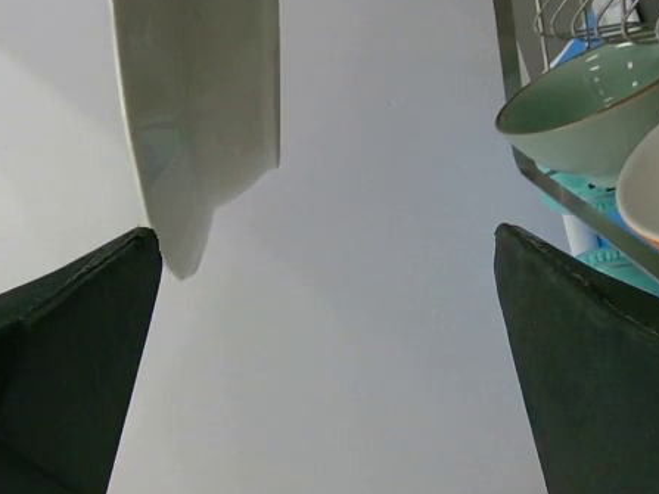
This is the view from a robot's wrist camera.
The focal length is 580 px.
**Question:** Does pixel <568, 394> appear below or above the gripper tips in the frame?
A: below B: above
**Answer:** A: below

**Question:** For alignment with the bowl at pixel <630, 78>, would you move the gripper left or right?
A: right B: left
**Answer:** A: right

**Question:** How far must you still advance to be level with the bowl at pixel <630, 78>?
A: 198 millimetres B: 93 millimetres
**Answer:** A: 198 millimetres

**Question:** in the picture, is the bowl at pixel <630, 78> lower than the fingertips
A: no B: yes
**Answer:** A: no

